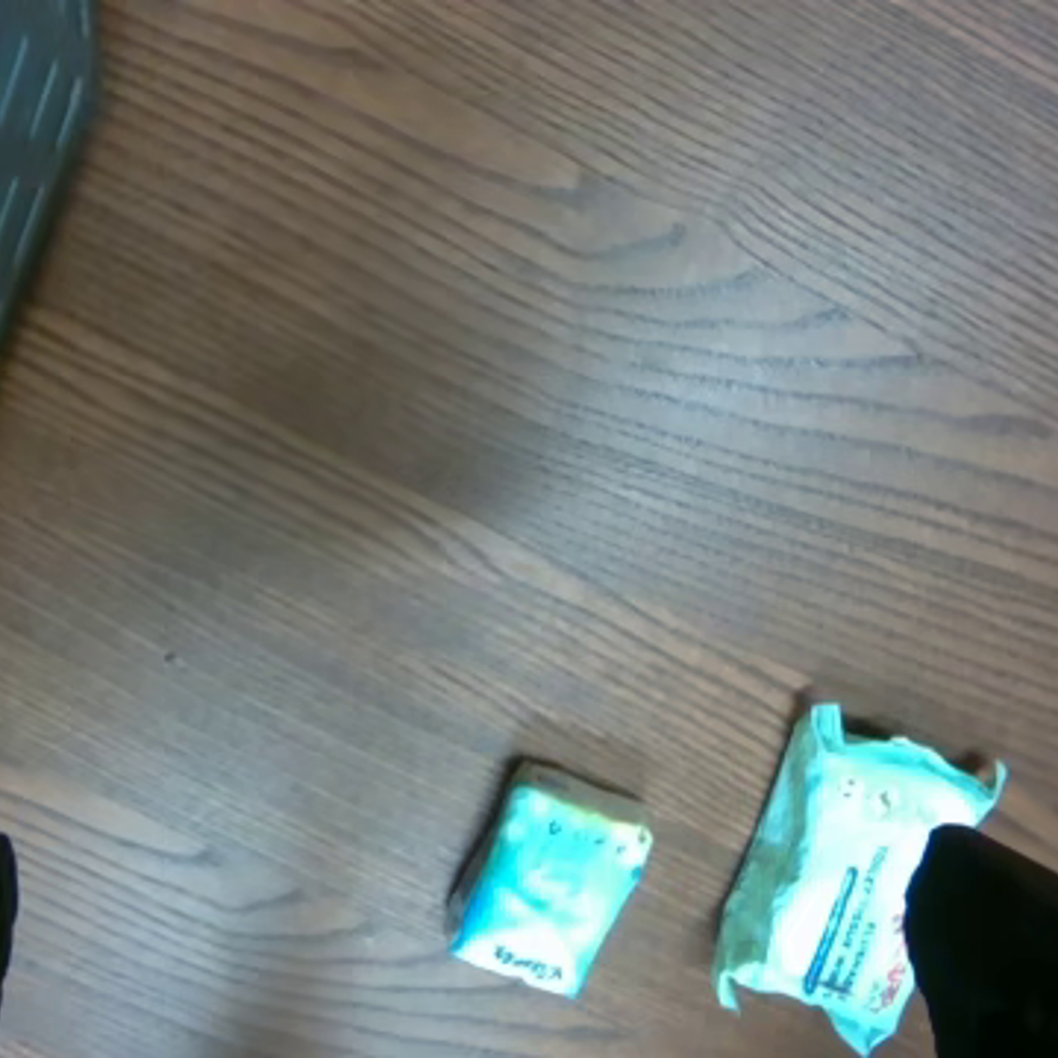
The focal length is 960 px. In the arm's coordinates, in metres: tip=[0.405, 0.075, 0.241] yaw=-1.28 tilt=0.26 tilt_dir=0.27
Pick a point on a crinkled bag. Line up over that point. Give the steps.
Crinkled bag: pixel (868, 792)
Going straight down, the gripper lands at: (443, 490)
Error right in the image ≈ 0.151 m
Error up in the image ≈ -0.103 m
Image right, in the arm's axes = (cos(yaw), sin(yaw)) = (cos(-1.28), sin(-1.28)) = (0.287, -0.958)
Image up, in the arm's axes = (-sin(yaw), cos(yaw)) = (0.958, 0.287)
Move = error right · image right + error up · image up = 0.151 · (0.287, -0.958) + (-0.103) · (0.958, 0.287) = (-0.055, -0.174) m
New position = tip + move = (0.405, 0.075) + (-0.055, -0.174) = (0.350, -0.099) m
Distance to move = √((-0.055)² + (-0.174)²) = 0.182 m
Lined up already (within 0.02 m)? 0.182 ≥ 0.02, so no
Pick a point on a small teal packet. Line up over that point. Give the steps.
Small teal packet: pixel (553, 871)
Going straight down, the gripper lands at: (443, 490)
Error right in the image ≈ 0.041 m
Error up in the image ≈ -0.132 m
Image right, in the arm's axes = (cos(yaw), sin(yaw)) = (cos(-1.28), sin(-1.28)) = (0.287, -0.958)
Image up, in the arm's axes = (-sin(yaw), cos(yaw)) = (0.958, 0.287)
Move = error right · image right + error up · image up = 0.041 · (0.287, -0.958) + (-0.132) · (0.958, 0.287) = (-0.115, -0.077) m
New position = tip + move = (0.405, 0.075) + (-0.115, -0.077) = (0.290, -0.002) m
Distance to move = √((-0.115)² + (-0.077)²) = 0.138 m
Lined up already (within 0.02 m)? 0.138 ≥ 0.02, so no
